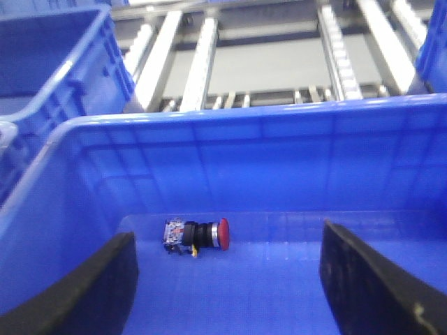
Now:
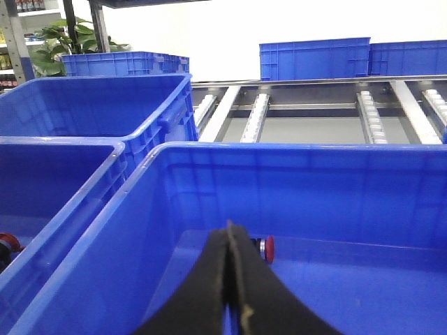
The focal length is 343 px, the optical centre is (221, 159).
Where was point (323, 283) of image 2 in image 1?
[288, 267]
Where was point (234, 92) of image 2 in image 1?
[175, 20]
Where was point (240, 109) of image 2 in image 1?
[185, 40]
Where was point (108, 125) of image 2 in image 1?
[21, 81]
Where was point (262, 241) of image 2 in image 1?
[214, 225]
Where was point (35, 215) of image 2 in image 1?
out of view
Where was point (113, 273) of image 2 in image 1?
hidden
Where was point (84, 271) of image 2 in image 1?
out of view
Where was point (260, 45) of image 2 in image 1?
out of view
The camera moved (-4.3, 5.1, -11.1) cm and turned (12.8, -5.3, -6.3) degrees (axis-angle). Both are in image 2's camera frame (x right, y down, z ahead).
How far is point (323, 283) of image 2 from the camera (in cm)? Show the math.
In image 1: (288, 267)
Lens distortion: small
Corrected for the turn = (288, 267) rotated by (-12.8, 5.3, 6.3) degrees = (312, 373)
Disparity in y = 373 - 283 = 90 px
Pixels from centre = 373 - 159 = 214 px
Depth = (focal length * move down - pixels from centre * move ahead) / disparity = (343 * 5.1 - 214 * (-11.1)) / 90 = (1749.3 - (-2375.4)) / 90 = 4124.7 / 90 = 45.8 cm
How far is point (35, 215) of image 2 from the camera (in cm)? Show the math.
In image 1: out of view, so can't triangulate
Depth by eye: about 62.8 cm
